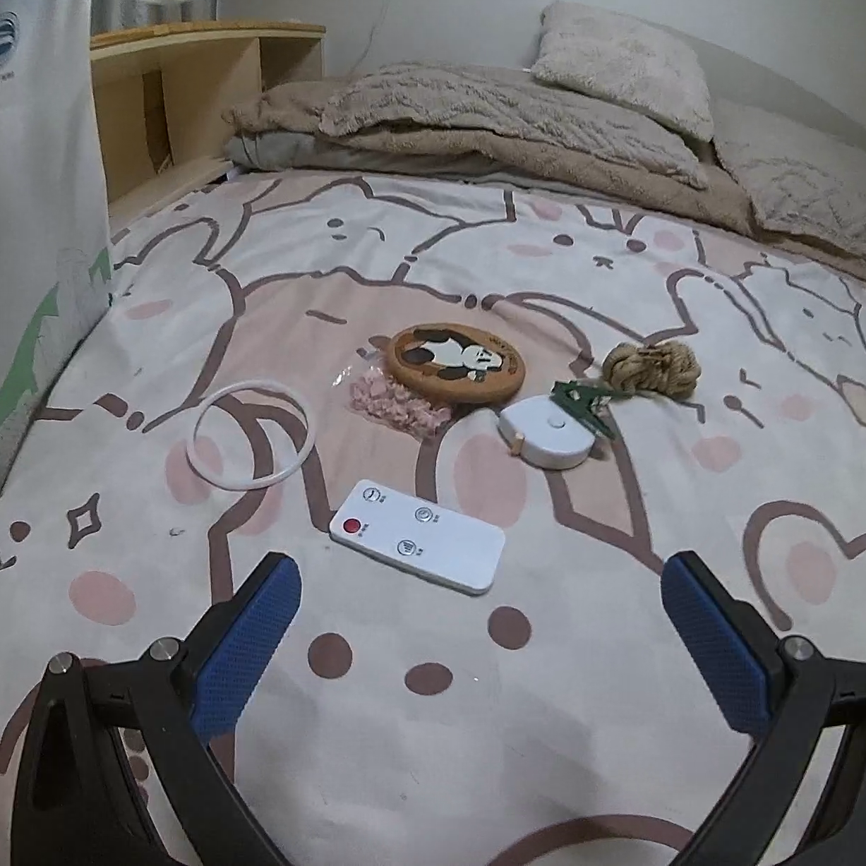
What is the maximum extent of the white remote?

0.084 meters.

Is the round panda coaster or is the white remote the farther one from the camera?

The round panda coaster.

